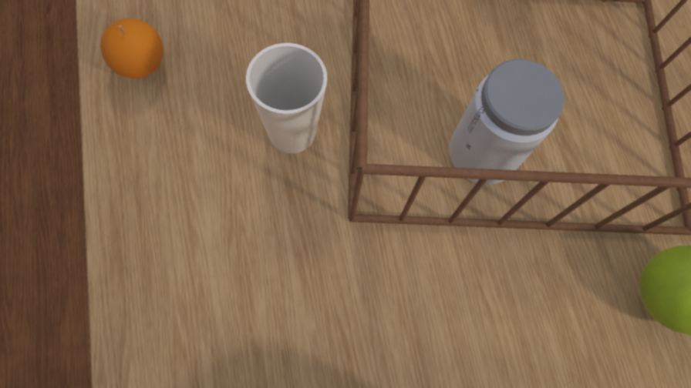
Prompt: Next, the distance between the spot at x=483, y=158 and the jar at x=507, y=117.
Options: 3.9 centimeters | 6.8 centimeters
Response: 6.8 centimeters

Prompt: What's the range from the camera to the cup at x=288, y=89?
Options: 109.0 centimeters | 29.0 centimeters | 14.9 centimeters | 56.2 centimeters
Response: 56.2 centimeters

Prompt: Camera-wise, the spot at x=446, y=130 or the jar at x=507, y=117, which is closer?
Options: the spot at x=446, y=130 | the jar at x=507, y=117
Response: the jar at x=507, y=117

Prompt: How far do you reckon the cup at x=288, y=89 is from the spot at x=111, y=59?
Options: 36.4 centimeters | 72.7 centimeters | 18.2 centimeters | 145.2 centimeters
Response: 18.2 centimeters

Prompt: what's the real distance the spot at x=446, y=130 to the spot at x=62, y=62
Options: 68.8 centimeters | 121.8 centimeters | 215.8 centimeters
Response: 121.8 centimeters

Prompt: How far away does the spot at x=111, y=59 sit from the point where this was shot?
Options: 56.5 centimeters | 90.0 centimeters
Response: 56.5 centimeters

Prompt: Estimate depth: the spot at x=575, y=194.
Options: 58.7 centimeters | 116.2 centimeters | 29.7 centimeters
Response: 58.7 centimeters

